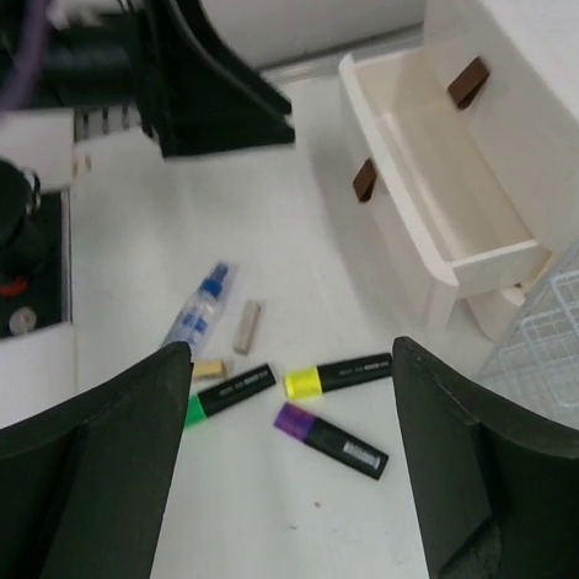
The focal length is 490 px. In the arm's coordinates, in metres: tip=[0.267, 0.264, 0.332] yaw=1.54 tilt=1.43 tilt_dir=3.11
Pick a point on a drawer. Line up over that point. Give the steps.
Drawer: at (457, 240)
Where the gripper would land: (322, 503)
Error right in the image ≈ 0.130 m
Error up in the image ≈ 0.202 m
Image right, in the arm's axes = (cos(yaw), sin(yaw)) = (cos(1.54), sin(1.54)) = (0.031, 1.000)
Image up, in the arm's axes = (-sin(yaw), cos(yaw)) = (-1.000, 0.031)
Move = error right × image right + error up × image up = 0.130 × (0.031, 1.000) + 0.202 × (-1.000, 0.031) = (-0.198, 0.136) m
New position = tip + move = (0.267, 0.264) + (-0.198, 0.136) = (0.069, 0.400) m
Length of the move = √((-0.198)² + 0.136²) = 0.240 m
Lined up before moving (within 0.02 m)? 0.240 ≥ 0.02, so no
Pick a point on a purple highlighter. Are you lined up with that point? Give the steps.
Purple highlighter: at (296, 422)
Where the gripper would land: (322, 503)
Error right in the image ≈ -0.020 m
Error up in the image ≈ 0.065 m
Image right, in the arm's axes = (cos(yaw), sin(yaw)) = (cos(1.54), sin(1.54)) = (0.031, 1.000)
Image up, in the arm's axes = (-sin(yaw), cos(yaw)) = (-1.000, 0.031)
Move = error right × image right + error up × image up = -0.020 × (0.031, 1.000) + 0.065 × (-1.000, 0.031) = (-0.066, -0.018) m
New position = tip + move = (0.267, 0.264) + (-0.066, -0.018) = (0.201, 0.246) m
Length of the move = √((-0.066)² + (-0.018)²) = 0.068 m
Lined up (within 0.02 m)? 0.068 ≥ 0.02, so no
